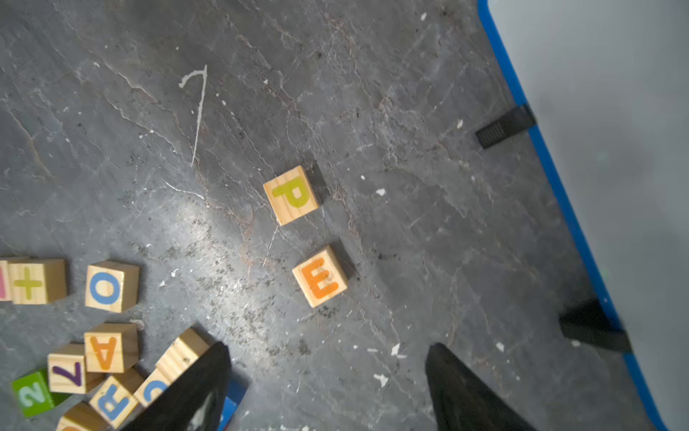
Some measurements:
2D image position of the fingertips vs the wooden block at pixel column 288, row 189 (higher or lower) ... lower
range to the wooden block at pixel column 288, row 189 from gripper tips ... 10.1 centimetres
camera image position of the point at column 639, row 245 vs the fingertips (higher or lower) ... higher
